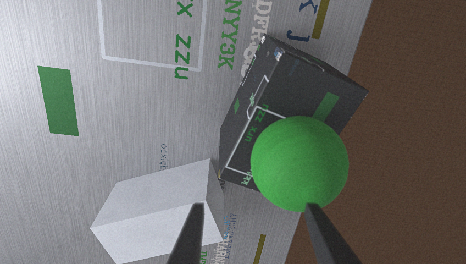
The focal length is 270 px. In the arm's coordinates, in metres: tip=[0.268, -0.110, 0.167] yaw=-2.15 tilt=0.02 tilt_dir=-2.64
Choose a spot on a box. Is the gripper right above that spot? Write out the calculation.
Box: pixel (279, 97)
Spot straight below the gripper: (237, 83)
Error right in the picture ≈ 0.024 m
Error up in the picture ≈ 0.016 m (as if seen from straight overhead; perspective puts the point's pixel below the landing spot)
Picture right, in the arm's axes = (cos(yaw), sin(yaw)) = (cos(-2.15), sin(-2.15)) = (-0.547, -0.837)
Picture up, in the arm's axes = (-sin(yaw), cos(yaw)) = (0.837, -0.547)
Move = error right × picture right + error up × picture up = 0.024 × (-0.547, -0.837) + 0.016 × (0.837, -0.547) = (0.000, -0.029) m
New position = tip + move = (0.268, -0.110) + (0.000, -0.029) = (0.268, -0.139) m
Distance to move = √(0.000² + (-0.029)²) = 0.029 m
Lined up (within 0.02 m)? 0.029 ≥ 0.02, so no
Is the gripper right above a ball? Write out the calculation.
Ball: pixel (299, 163)
Spot straight below the gripper: (237, 83)
Error right in the picture ≈ 0.027 m
Error up in the picture ≈ -0.001 m
Picture right, in the arm's axes = (cos(yaw), sin(yaw)) = (cos(-2.15), sin(-2.15)) = (-0.547, -0.837)
Picture up, in the arm's axes = (-sin(yaw), cos(yaw)) = (0.837, -0.547)
Move = error right × picture right + error up × picture up = 0.027 × (-0.547, -0.837) + (-0.001) × (0.837, -0.547) = (-0.016, -0.022) m
New position = tip + move = (0.268, -0.110) + (-0.016, -0.022) = (0.252, -0.132) m
Distance to move = √((-0.016)² + (-0.022)²) = 0.027 m
Lined up (within 0.02 m)? 0.027 ≥ 0.02, so no
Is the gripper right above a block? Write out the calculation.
Block: pixel (159, 212)
Spot straight below the gripper: (237, 83)
Error right in the picture ≈ -0.071 m
Error up in the picture ≈ -0.098 m
Picture right, in the arm's axes = (cos(yaw), sin(yaw)) = (cos(-2.15), sin(-2.15)) = (-0.547, -0.837)
Picture up, in the arm's axes = (-sin(yaw), cos(yaw)) = (0.837, -0.547)
Move = error right × picture right + error up × picture up = -0.071 × (-0.547, -0.837) + (-0.098) × (0.837, -0.547) = (-0.043, 0.113) m
New position = tip + move = (0.268, -0.110) + (-0.043, 0.113) = (0.225, 0.003) m
Distance to move = √((-0.043)² + 0.113²) = 0.121 m
Lined up (within 0.02 m)? 0.121 ≥ 0.02, so no
